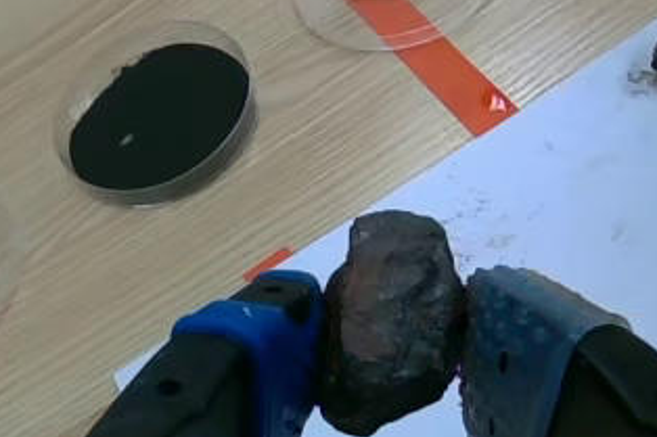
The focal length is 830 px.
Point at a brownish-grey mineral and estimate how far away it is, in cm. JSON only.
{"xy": [398, 293], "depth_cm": 12.8}
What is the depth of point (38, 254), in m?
0.336
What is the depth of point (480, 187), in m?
0.298
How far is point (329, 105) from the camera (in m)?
0.333
